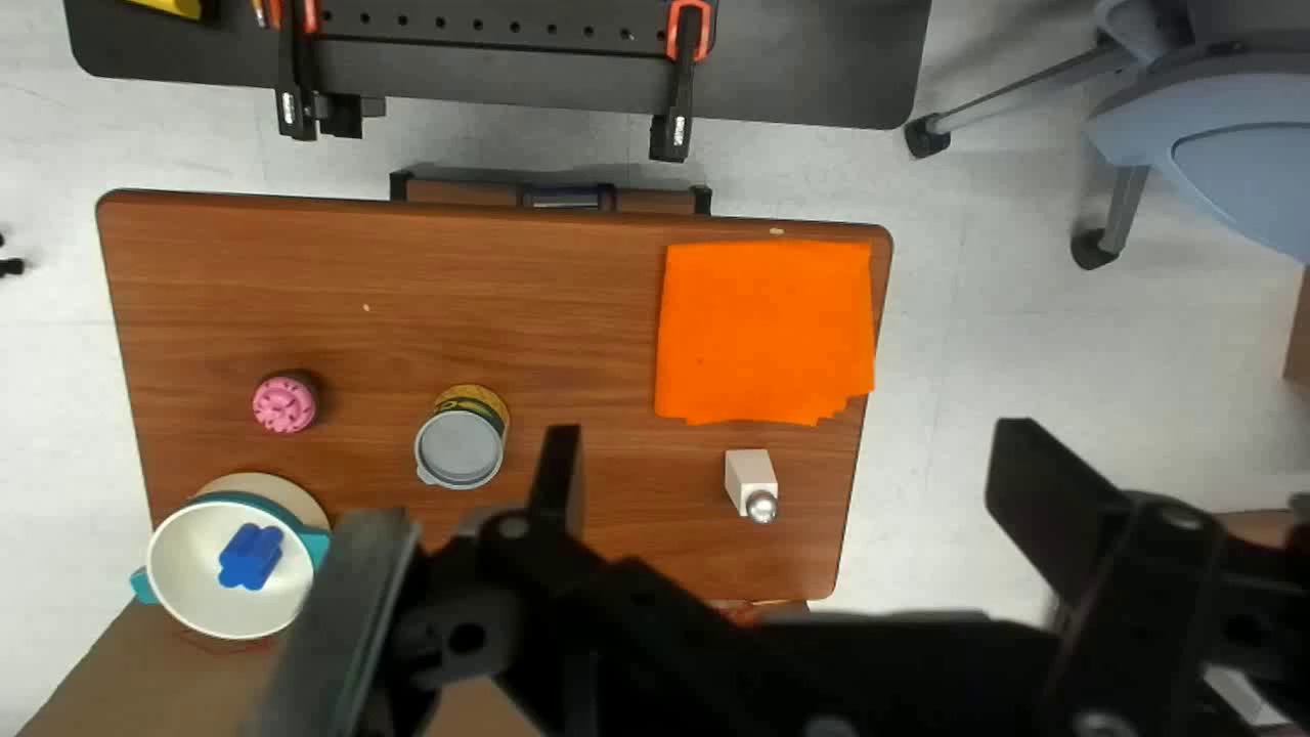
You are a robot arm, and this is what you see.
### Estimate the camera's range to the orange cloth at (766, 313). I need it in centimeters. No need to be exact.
The camera is 60 centimeters from the orange cloth at (766, 313).

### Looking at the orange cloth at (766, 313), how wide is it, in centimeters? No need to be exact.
roughly 17 centimeters

